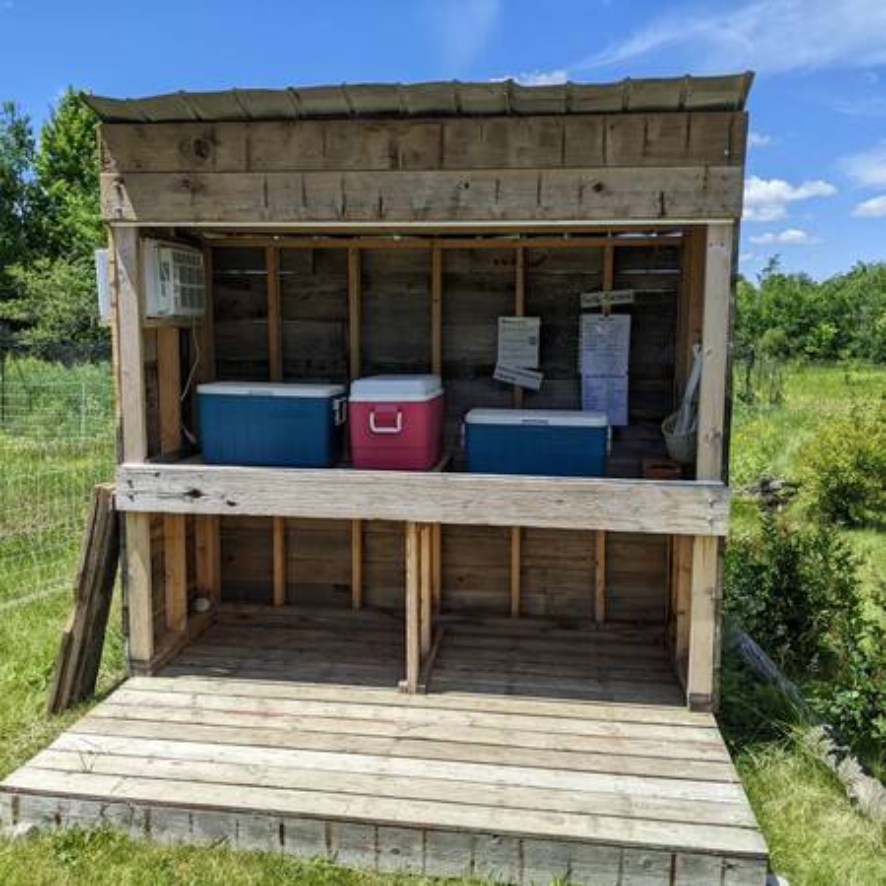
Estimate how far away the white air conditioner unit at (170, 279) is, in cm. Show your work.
Endpoints: (171, 242), (171, 319)
Real size ≈ 34.4 cm
Size in the image = 319 - 242 = 77 px
Focal length ≈ 800 px
Depth = focal length * real size / size in the image = 800 * 34.4 / 77 = 357.4 cm
